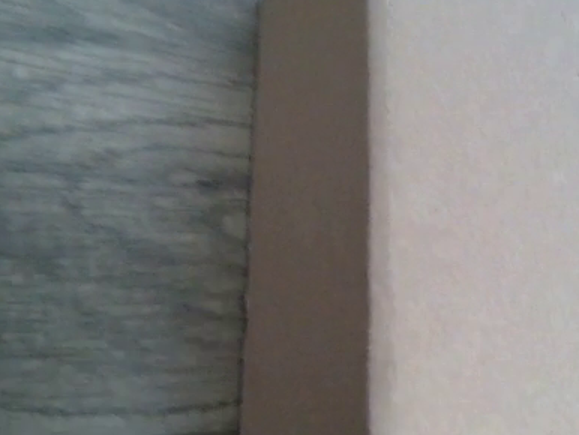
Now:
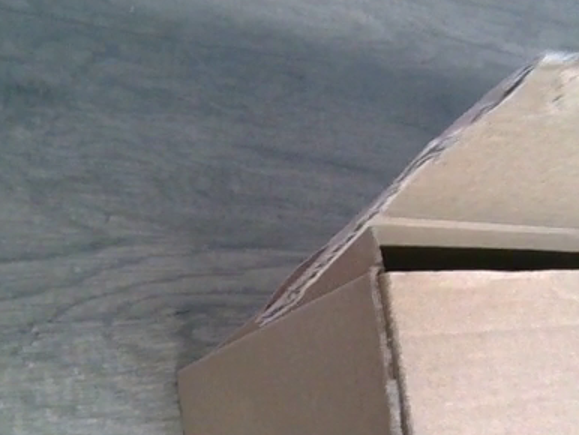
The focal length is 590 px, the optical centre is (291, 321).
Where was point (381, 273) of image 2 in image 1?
moved
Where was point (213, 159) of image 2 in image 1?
out of view
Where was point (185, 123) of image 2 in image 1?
out of view
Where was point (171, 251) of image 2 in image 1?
[196, 74]
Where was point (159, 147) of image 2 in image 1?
out of view
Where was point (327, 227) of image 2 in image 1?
hidden
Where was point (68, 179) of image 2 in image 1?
out of view
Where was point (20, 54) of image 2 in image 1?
out of view
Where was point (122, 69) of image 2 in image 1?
out of view
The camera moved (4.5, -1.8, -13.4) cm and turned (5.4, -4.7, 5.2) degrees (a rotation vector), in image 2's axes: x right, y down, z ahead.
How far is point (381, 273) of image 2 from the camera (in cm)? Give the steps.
In image 1: it moved, so can't triangulate
Estimated depth ≈ 14.8 cm
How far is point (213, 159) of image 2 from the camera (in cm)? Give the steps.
In image 1: out of view, so can't triangulate
Estimated depth ≈ 34.9 cm
